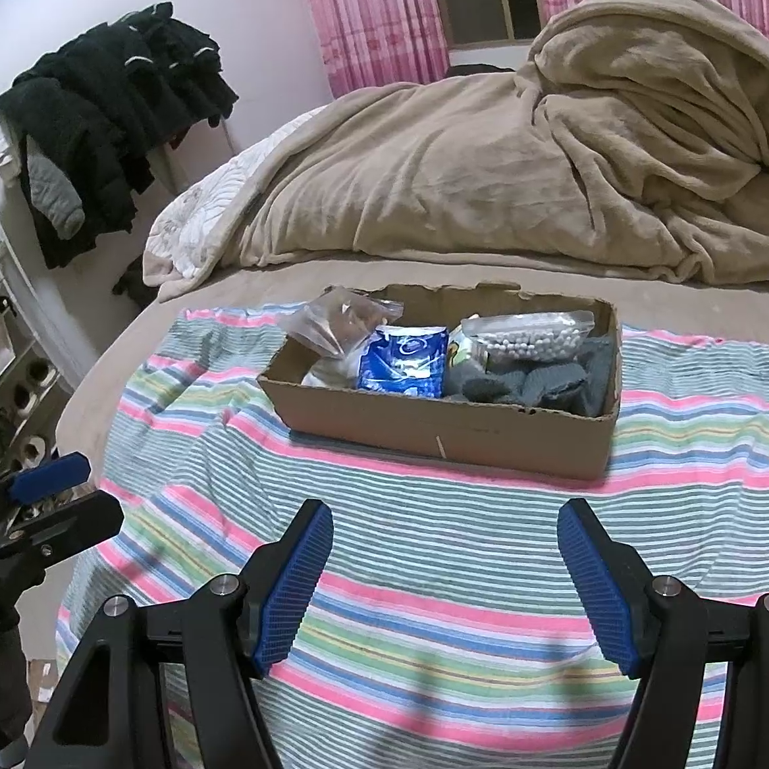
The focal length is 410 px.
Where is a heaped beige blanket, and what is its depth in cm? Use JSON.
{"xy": [550, 162], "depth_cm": 42.9}
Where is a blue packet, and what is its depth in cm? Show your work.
Location: (401, 368)
Edge pixels: (361, 354), (445, 364)
Apparent span = sqrt((445 - 361)^2 + (364 - 354)^2) = 85 px
Actual span: about 6.0 cm
Distance from the camera = focal length * actual span / apparent span = 410 * 6.0 / 85 = 28.9 cm
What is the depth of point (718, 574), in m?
0.192
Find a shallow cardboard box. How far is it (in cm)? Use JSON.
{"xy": [451, 431], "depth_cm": 25.8}
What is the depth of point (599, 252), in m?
0.454
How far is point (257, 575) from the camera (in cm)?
7.9
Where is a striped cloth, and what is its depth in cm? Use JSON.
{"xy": [517, 544], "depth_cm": 24.2}
